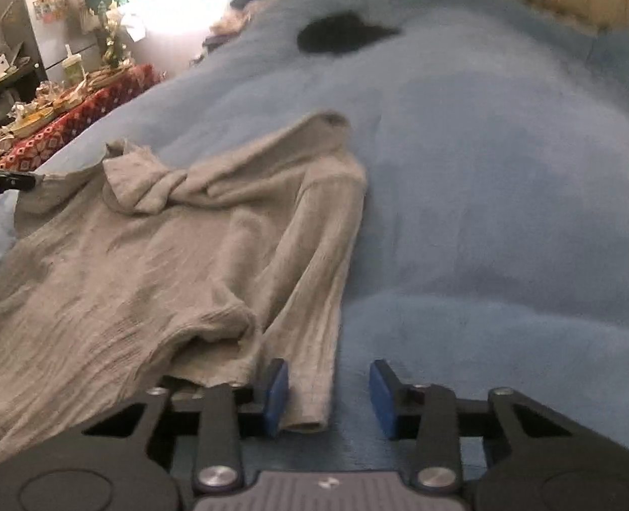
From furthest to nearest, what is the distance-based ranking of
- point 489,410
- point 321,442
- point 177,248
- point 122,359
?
point 177,248
point 122,359
point 321,442
point 489,410

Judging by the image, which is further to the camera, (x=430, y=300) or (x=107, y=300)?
(x=107, y=300)

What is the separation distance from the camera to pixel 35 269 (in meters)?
0.303

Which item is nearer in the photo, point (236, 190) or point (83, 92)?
point (236, 190)

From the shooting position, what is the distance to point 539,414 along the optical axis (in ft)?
0.227

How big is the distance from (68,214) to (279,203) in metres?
0.276

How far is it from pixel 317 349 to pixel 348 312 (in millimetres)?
32

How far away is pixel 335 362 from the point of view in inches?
6.70

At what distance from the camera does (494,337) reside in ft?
0.505

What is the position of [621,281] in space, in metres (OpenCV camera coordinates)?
(0.158, 0.010, 0.146)

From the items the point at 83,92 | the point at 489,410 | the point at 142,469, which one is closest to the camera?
the point at 142,469

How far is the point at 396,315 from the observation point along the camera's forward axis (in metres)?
0.183

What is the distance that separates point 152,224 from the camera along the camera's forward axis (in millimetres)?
325

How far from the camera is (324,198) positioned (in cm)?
24.3

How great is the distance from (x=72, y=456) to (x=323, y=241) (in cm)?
18.5

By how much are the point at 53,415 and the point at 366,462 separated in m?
0.185

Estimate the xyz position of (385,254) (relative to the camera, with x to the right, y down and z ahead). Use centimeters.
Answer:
(4.2, -0.1, 22.1)

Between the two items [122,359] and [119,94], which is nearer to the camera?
[122,359]

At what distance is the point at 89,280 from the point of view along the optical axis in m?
0.287

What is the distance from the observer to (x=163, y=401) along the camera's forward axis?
3.24 inches

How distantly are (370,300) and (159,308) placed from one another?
0.140m

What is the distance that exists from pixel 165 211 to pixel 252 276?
158 mm

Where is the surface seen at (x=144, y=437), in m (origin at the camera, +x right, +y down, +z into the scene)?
(-0.035, 0.036, 0.064)
